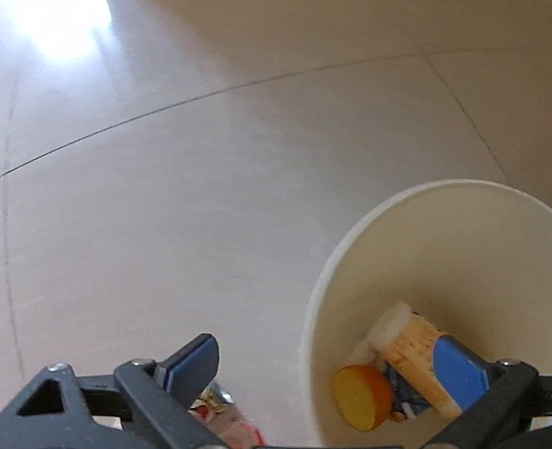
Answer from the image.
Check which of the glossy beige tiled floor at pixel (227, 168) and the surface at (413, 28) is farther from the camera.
The surface at (413, 28) is more distant.
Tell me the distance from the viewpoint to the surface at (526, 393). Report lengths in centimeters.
7.3 centimeters.
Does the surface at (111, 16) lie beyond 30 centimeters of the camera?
yes
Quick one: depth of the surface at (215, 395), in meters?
Somewhere near 0.398 meters.
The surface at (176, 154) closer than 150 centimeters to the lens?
yes
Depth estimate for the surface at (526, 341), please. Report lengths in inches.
It's 12.1 inches away.
